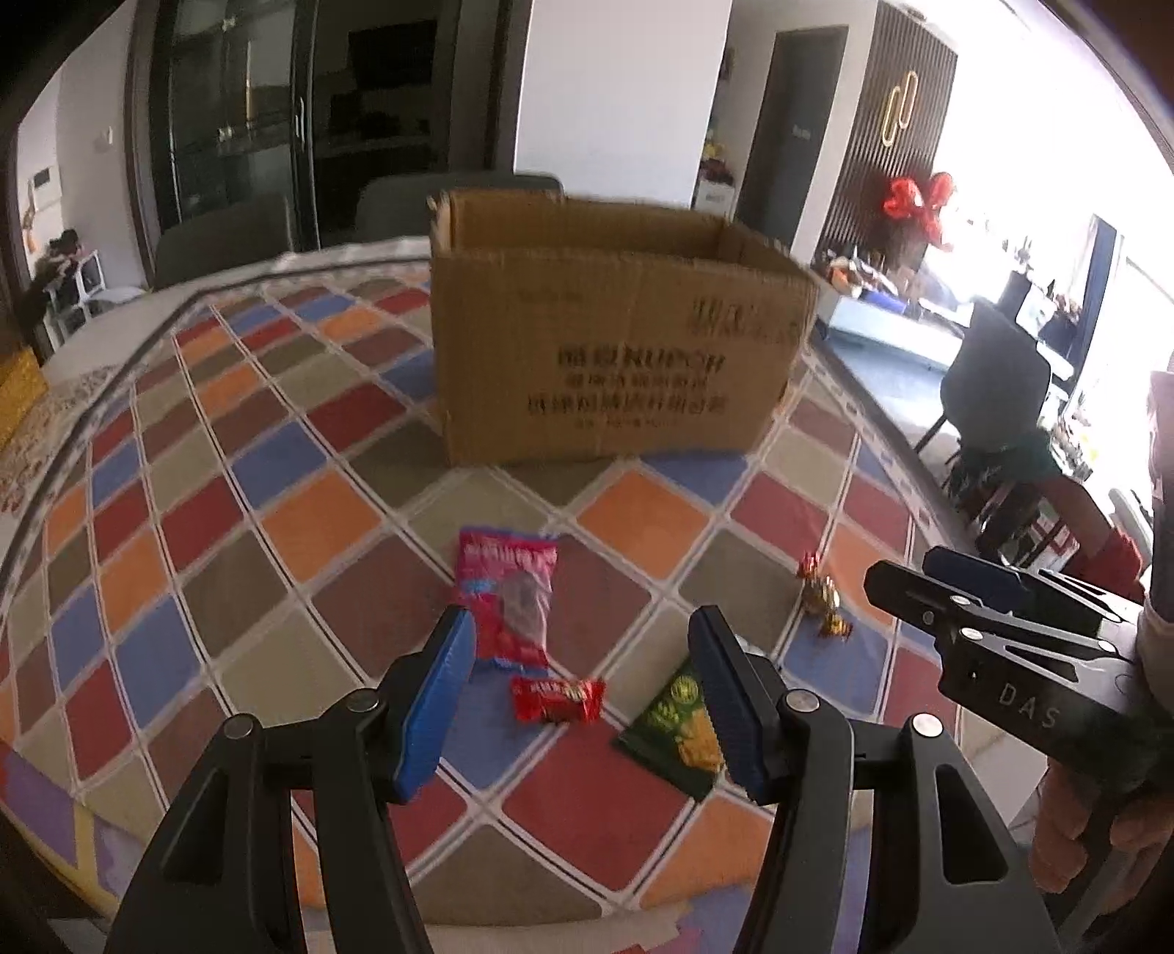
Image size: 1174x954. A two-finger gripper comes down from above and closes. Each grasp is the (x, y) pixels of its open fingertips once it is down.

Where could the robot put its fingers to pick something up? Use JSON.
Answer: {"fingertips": [[781, 601], [853, 606]]}

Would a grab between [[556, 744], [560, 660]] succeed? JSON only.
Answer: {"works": true}

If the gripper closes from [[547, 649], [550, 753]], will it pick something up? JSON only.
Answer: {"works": false, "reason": "blocked"}

